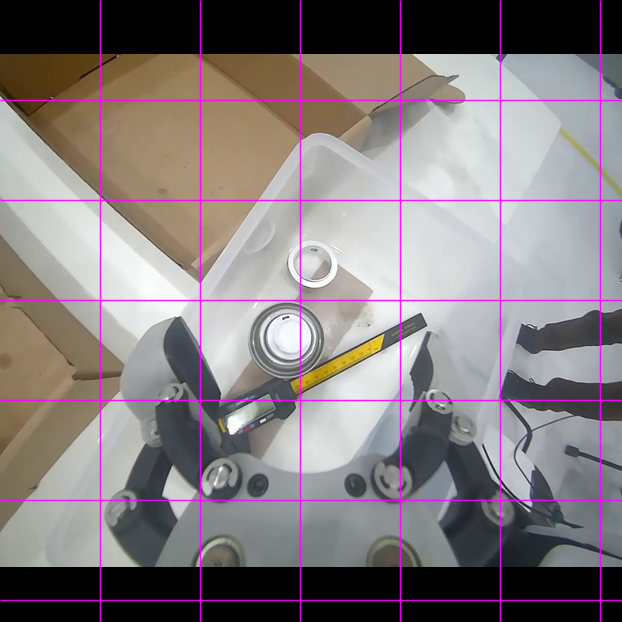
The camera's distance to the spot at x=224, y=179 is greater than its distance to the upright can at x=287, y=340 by 1.6 inches.
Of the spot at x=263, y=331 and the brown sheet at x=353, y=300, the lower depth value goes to the spot at x=263, y=331.
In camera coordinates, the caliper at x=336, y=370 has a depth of 8.7 inches.
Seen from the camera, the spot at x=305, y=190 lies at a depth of 6.8 inches.
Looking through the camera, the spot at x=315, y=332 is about 8.0 inches away.
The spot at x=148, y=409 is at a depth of 3.5 inches.
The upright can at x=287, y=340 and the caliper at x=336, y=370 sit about 2.2 inches from each other.
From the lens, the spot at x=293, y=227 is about 9.4 inches away.
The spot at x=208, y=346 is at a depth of 8.3 inches.
